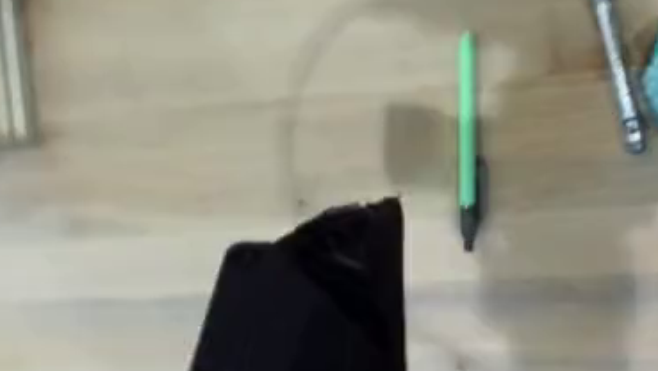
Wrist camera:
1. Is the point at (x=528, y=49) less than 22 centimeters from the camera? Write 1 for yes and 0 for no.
0
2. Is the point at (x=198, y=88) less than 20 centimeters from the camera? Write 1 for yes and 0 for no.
0
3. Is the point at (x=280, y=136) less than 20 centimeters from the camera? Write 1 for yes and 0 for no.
0
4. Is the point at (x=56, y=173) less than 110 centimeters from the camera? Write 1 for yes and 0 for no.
1
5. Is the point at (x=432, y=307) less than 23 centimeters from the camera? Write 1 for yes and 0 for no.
0
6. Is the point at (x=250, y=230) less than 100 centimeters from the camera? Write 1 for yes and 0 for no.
1
